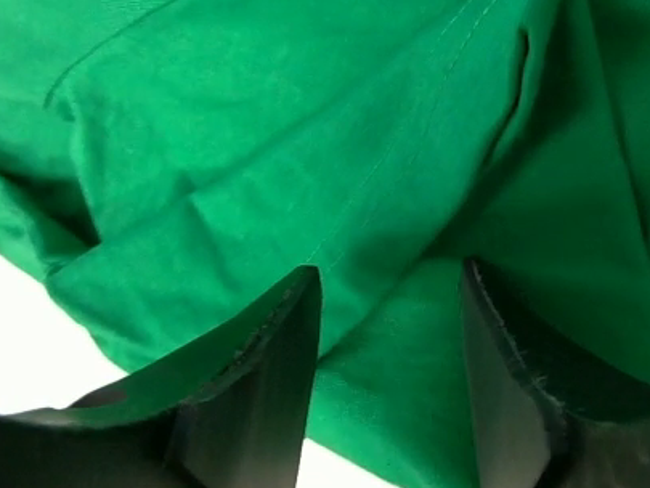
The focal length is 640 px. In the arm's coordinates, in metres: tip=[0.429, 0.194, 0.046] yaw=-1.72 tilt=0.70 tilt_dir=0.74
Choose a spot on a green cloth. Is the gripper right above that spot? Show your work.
Green cloth: at (596, 48)
Going straight down, the gripper lands at: (390, 275)
Gap right in the image ≈ 0.042 m
Gap up in the image ≈ 0.058 m
Image right, in the arm's axes = (cos(yaw), sin(yaw)) = (cos(-1.72), sin(-1.72)) = (-0.149, -0.989)
Image up, in the arm's axes = (-sin(yaw), cos(yaw)) = (0.989, -0.149)
Move = gap right × image right + gap up × image up = 0.042 × (-0.149, -0.989) + 0.058 × (0.989, -0.149) = (0.051, -0.050) m
Goal = tip + move = (0.429, 0.194) + (0.051, -0.050) = (0.480, 0.144) m
Distance to move = √(0.051² + (-0.050)²) = 0.071 m
Lined up (within 0.02 m)? 0.071 ≥ 0.02, so no
